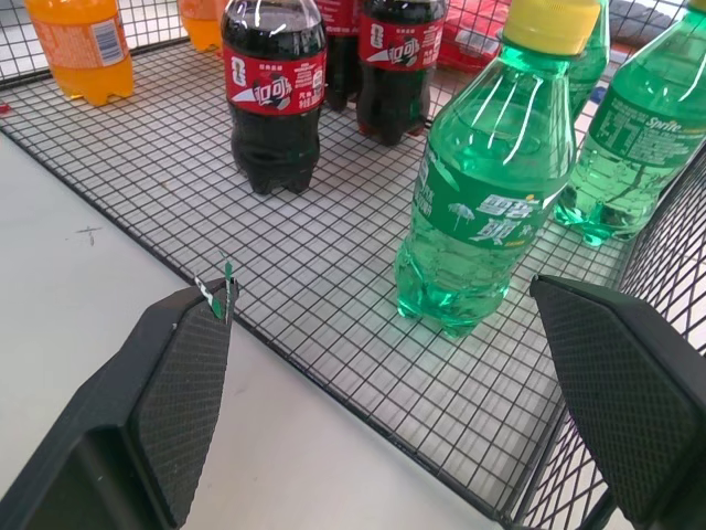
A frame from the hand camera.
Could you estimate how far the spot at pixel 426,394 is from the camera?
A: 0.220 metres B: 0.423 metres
A: 0.220 metres
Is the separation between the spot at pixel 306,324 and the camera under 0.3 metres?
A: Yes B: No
A: Yes
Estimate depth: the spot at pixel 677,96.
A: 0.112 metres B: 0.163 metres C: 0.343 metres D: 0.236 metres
D: 0.236 metres
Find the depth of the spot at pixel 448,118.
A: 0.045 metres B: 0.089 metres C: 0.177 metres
C: 0.177 metres
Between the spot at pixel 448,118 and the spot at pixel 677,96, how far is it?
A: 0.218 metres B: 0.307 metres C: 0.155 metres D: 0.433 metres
C: 0.155 metres
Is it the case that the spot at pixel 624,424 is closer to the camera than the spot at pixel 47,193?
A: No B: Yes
B: Yes
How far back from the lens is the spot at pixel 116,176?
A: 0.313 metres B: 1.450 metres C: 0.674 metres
A: 0.313 metres
